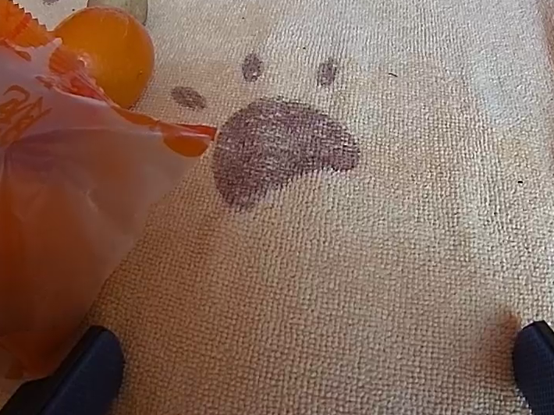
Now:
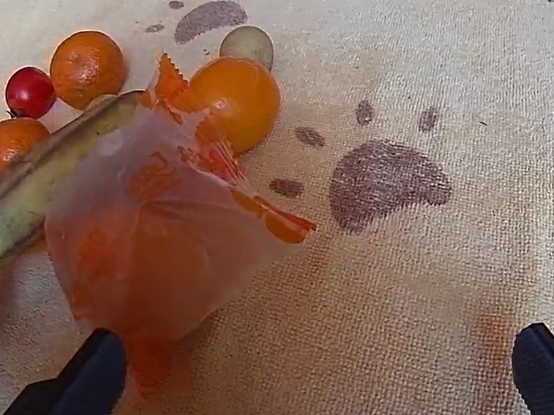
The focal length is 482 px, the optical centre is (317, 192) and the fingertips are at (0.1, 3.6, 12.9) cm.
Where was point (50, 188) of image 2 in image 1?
out of view
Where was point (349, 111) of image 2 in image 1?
[234, 67]
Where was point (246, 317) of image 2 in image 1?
[121, 322]
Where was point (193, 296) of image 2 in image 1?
[53, 295]
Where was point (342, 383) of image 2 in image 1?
[244, 399]
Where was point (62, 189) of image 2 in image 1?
out of view
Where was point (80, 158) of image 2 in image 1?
out of view
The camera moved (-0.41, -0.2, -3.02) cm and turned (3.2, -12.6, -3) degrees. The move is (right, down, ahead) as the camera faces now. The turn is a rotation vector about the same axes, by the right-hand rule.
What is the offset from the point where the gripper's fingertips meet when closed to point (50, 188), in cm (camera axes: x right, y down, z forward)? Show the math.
Match in image 1: out of view, so can't triangulate
Estimated depth ≈ 13.5 cm
Right of the camera ≈ -8.4 cm
Down from the camera ≈ -0.1 cm
Offset = (right, down, depth) − fingertips = (-8.4, -0.1, 13.5) − (0.1, 3.6, 12.9) = (-8.5, -3.7, 0.6) cm
Would closing now pinch that exact spot? no
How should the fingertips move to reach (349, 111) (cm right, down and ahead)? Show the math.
Match in image 1: (234, 67)
Lens distortion: too large to triangulate
Estimated depth ≈ 19.9 cm
Right of the camera = (x − centre x) × depth ÷ focal length = (349 − 317) × 19.9 ÷ 482 = 1.3 cm
Down from the camera = (y − centre y) × depth ÷ focal length = (111 − 192) × 19.9 ÷ 482 = -3.3 cm
Offset = (right, down, depth) − fingertips = (1.3, -3.3, 19.9) − (0.1, 3.6, 12.9) = (1.2, -6.9, 7.0) cm
Would closing now pinch that exact spot? no
